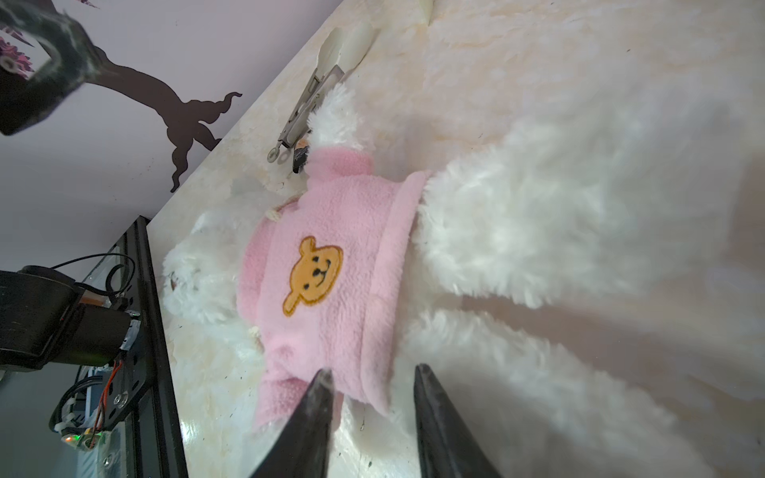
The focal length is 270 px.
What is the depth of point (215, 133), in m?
0.600
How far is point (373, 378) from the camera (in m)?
0.114
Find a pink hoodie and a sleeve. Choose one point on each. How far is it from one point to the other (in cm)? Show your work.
Pink hoodie: at (320, 277), depth: about 13.3 cm
Sleeve: at (333, 161), depth: about 17.3 cm
Difference across the image: about 6.3 cm
Depth difference = 17.3 - 13.3 = 4.0 cm
Distance = sqrt(difference across the image^2 + depth difference^2) = sqrt(6.3^2 + 4.0^2) = 7.5 cm
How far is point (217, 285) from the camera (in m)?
0.164
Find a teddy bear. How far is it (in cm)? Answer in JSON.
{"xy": [591, 208], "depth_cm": 7.9}
